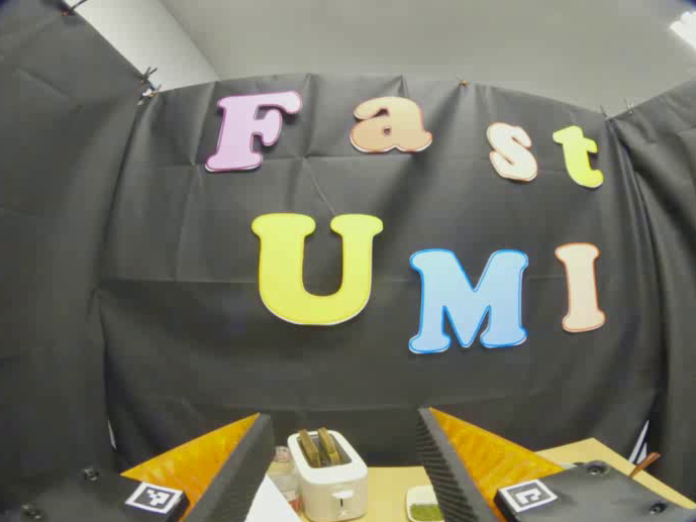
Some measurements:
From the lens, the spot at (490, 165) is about 38.1 in away.
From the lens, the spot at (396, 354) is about 34.9 in away.
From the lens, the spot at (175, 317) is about 34.0 in away.
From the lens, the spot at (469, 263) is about 36.5 in away.
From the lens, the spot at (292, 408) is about 33.6 in away.
